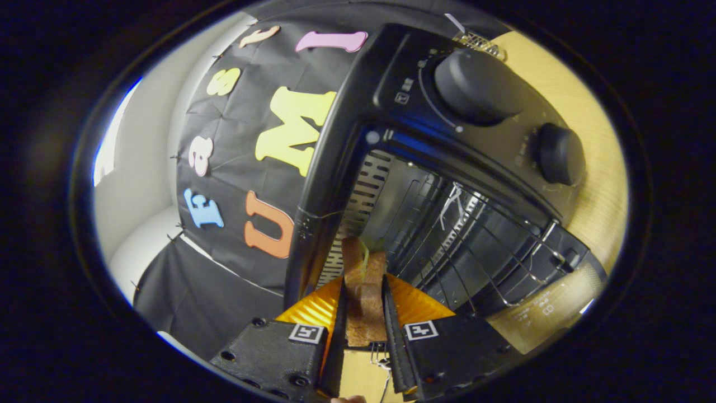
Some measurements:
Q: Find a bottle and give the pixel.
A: bottle not found
Q: How far off is the spot at pixel (276, 133) from whoever took this picture?
A: ~57.6 cm
Q: Work out how far the spot at pixel (248, 197) is from the camera's viewpoint.
A: ~66.0 cm
Q: Find the depth of the sandwich.
A: ~11.0 cm
